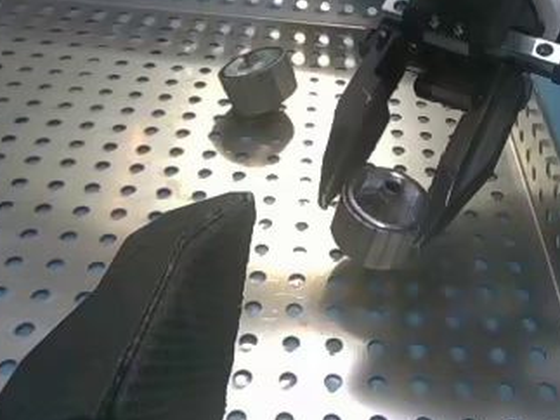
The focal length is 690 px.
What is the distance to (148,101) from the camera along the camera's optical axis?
0.352 metres

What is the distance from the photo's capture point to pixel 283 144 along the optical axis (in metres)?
0.327

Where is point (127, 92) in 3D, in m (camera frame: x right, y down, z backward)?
(-0.076, -0.059, -0.357)

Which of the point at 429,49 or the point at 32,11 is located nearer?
the point at 429,49

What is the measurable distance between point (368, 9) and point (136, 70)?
0.484 ft

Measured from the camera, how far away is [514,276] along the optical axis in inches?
10.26

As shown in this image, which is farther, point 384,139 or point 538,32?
point 384,139

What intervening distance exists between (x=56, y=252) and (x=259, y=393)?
0.326 feet

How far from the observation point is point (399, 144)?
33.0 centimetres

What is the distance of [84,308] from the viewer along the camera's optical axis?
0.076 metres

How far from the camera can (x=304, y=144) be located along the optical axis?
1.075ft

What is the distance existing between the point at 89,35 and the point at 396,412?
284mm

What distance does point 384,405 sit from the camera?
220 mm

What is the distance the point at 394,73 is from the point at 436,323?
10.1 centimetres

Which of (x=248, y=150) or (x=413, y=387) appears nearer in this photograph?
(x=413, y=387)

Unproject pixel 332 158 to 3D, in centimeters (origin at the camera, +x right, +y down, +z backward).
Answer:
(2.0, -1.9, -26.3)

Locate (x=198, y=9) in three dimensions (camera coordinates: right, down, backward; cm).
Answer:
(-5.0, -12.3, -42.4)

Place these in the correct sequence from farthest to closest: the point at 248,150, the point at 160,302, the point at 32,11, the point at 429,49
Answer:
the point at 32,11, the point at 248,150, the point at 429,49, the point at 160,302

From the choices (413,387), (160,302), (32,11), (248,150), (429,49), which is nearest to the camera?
(160,302)

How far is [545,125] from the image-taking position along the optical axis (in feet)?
0.975

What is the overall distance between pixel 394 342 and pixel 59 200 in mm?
149

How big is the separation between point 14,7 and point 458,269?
311 mm

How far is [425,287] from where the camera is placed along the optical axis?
257 mm
